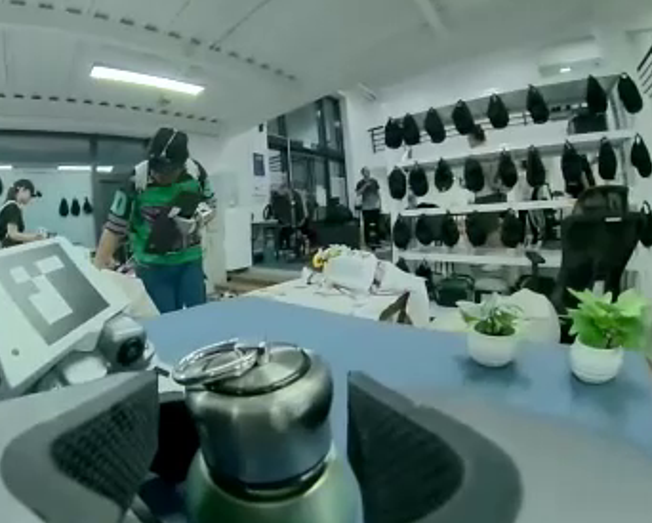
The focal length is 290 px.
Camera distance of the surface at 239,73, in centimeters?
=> roughly 272.3cm
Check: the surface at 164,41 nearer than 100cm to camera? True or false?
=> false
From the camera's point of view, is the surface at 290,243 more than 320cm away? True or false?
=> true
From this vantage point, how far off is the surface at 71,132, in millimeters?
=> roughly 2884mm
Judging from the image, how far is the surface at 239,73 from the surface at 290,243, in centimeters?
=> roughly 355.6cm
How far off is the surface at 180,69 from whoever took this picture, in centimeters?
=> roughly 261.5cm
